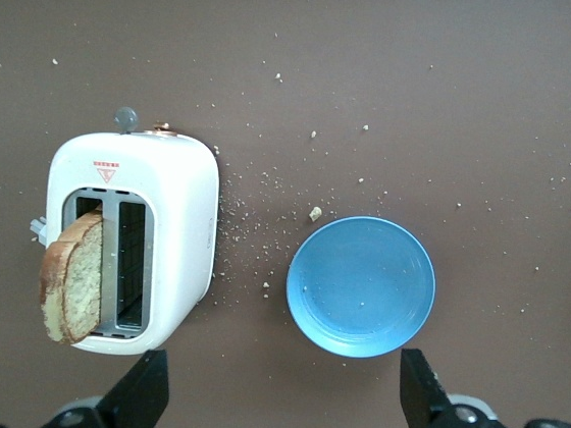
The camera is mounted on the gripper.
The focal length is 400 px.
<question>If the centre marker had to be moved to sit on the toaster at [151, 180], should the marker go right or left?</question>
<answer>Left.</answer>
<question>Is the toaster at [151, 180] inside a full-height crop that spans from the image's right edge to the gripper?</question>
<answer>No.</answer>
